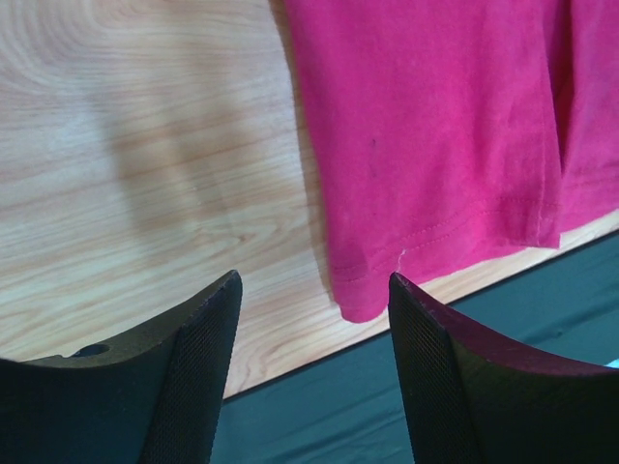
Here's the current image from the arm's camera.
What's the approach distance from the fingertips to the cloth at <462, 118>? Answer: 6.2 cm
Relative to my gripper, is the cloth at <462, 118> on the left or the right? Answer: right
